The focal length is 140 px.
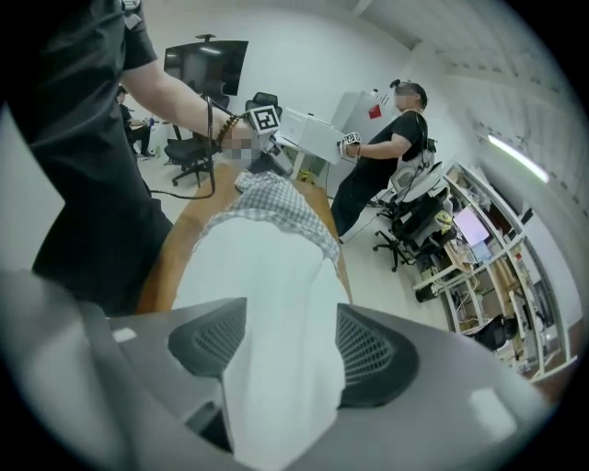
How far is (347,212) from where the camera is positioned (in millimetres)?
1172

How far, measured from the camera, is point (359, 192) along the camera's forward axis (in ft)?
3.45

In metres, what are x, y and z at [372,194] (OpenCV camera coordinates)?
(0.648, -0.335, 1.052)

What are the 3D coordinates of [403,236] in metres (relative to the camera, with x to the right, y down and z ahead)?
(1.433, 0.033, 1.557)

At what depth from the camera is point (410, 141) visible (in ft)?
2.13

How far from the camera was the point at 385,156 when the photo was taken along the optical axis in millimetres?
763

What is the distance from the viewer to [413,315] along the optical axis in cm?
134.4

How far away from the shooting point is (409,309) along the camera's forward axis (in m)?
1.39

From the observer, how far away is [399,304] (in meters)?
1.41

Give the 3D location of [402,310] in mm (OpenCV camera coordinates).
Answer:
(1359, 963, 1358)

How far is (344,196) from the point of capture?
1133 mm

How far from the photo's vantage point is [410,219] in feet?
4.98
